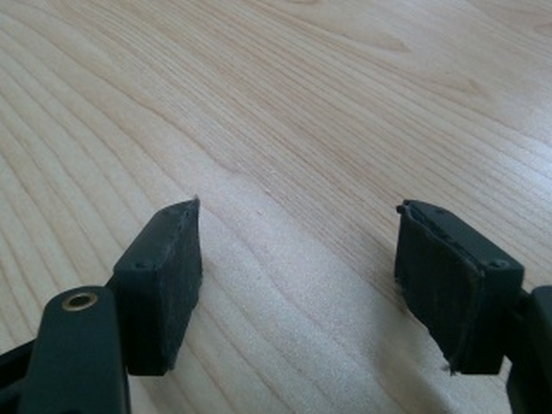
- In this picture, how far from the camera is point <61, 147>?
- Maybe 0.131 m.
- I'd like the distance from the camera to point <456, 288>.
- Roughly 0.070 m from the viewpoint.
- nearer the camera? point <9, 385> or point <159, 197>
- Point <9, 385>, I think.
- How far is point <370, 295> from where the picture was taken?
- It's roughly 0.105 m from the lens.
- Which is farther away in this picture, point <164, 295> or point <216, 214>?
- The more distant is point <216, 214>.
- Next, the distance between point <164, 295> and point <456, 288>.
- roughly 0.053 m
- Distance from point <61, 147> to point <216, 214>?
- Approximately 0.063 m.
- Say how far point <9, 385> is from point <370, 295>.
- I'd say 0.083 m.
